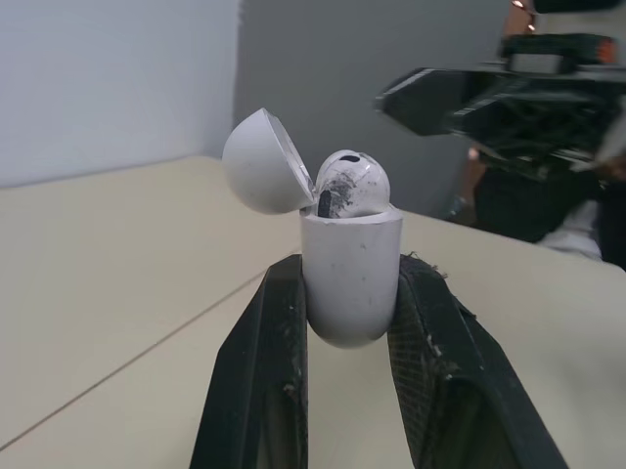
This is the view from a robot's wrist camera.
Quick sanity check: the earbud case @ (351, 277) more than 3 centimetres out from the camera? -> Yes.
Which has more distance from the camera: the point at (381, 207) or the point at (565, 226)? -> point at (565, 226)
The point at (425, 130) farther than the point at (276, 170) by in centimeters? -> 8.2
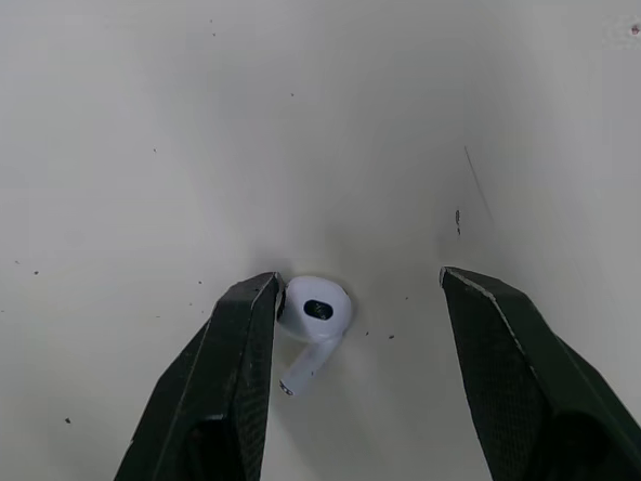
Quick sanity check: the point at (256, 107) more than 6 centimetres out from the camera? -> Yes.
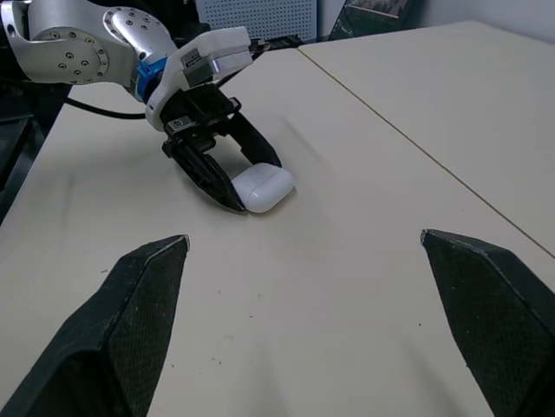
Quick sanity check: the case @ (264, 187) more than 22 centimetres out from the camera? -> Yes.
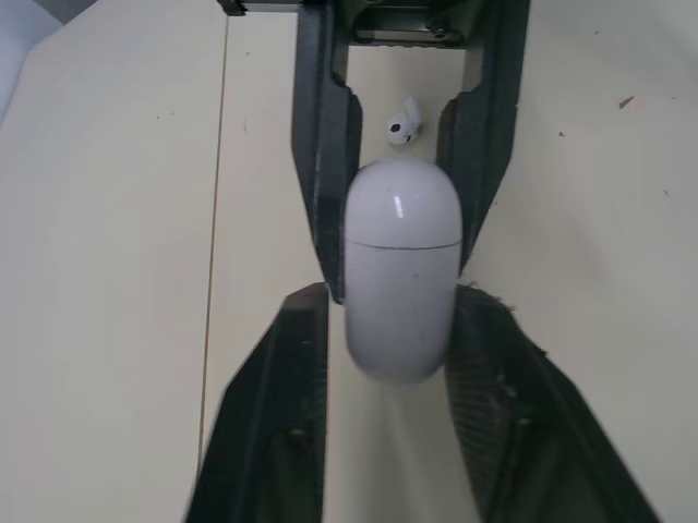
Quick sanity check: the white earbud case @ (401, 316) more than 10 centimetres out from the camera? -> No.
